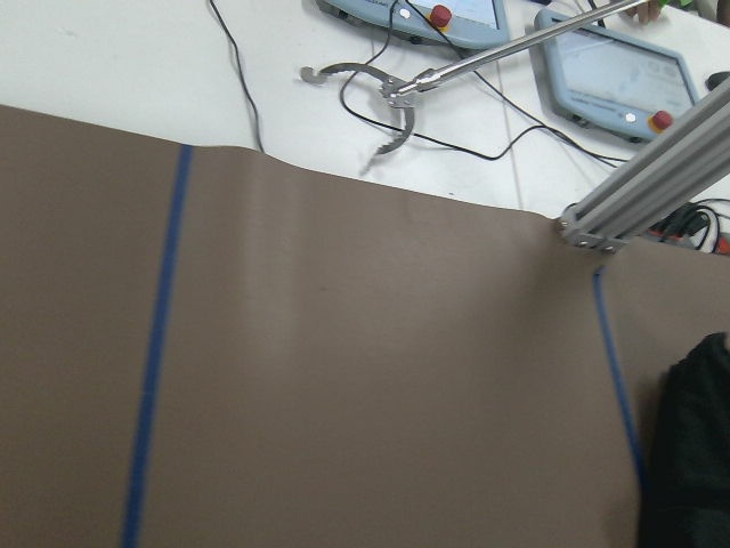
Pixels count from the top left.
Seen from the camera, the point at (264, 110) lies at a depth of 63 cm.
From the viewpoint of this photo, the point at (98, 501) is 32 cm away.
The point at (345, 514) is at a depth of 36 cm.
